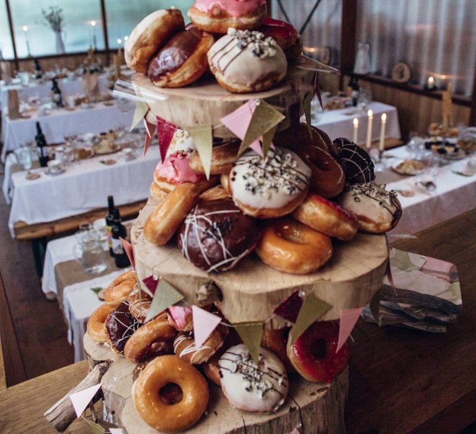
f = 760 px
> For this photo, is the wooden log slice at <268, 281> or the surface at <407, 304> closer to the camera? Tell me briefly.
Should be the wooden log slice at <268, 281>.
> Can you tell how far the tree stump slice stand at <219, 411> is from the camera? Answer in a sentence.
It's 94.1 cm away.
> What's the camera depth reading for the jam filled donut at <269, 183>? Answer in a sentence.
I'd estimate 85.9 cm.
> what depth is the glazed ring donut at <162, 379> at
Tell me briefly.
Somewhere near 93.8 cm.
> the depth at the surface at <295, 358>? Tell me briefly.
Approximately 94.9 cm.
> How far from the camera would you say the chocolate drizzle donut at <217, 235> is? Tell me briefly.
About 85.7 cm.
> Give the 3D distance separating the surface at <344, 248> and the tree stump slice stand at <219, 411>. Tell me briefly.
Close to 25.5 cm.
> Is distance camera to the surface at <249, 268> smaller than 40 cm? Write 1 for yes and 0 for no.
0
